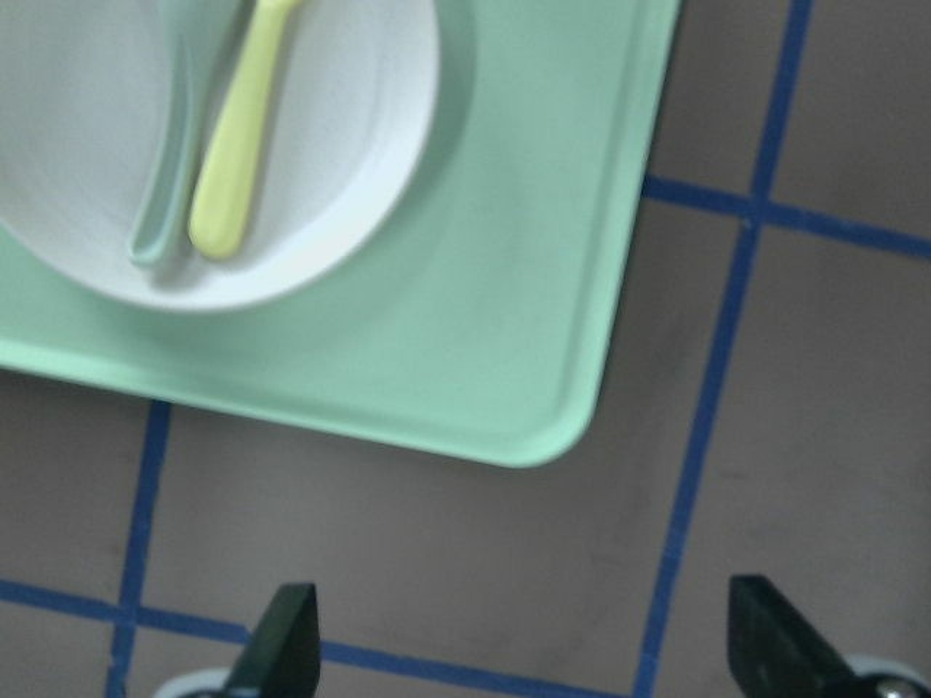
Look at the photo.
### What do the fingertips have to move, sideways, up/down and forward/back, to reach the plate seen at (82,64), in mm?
Along the gripper's own axes, the plate seen at (82,64) is offset from the fingertips by 174 millimeters to the left, 164 millimeters up and 135 millimeters forward.

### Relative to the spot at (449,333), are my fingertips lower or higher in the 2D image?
In the 2D image, the fingertips appear lower than the spot at (449,333).

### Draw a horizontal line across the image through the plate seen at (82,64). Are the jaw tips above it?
No.

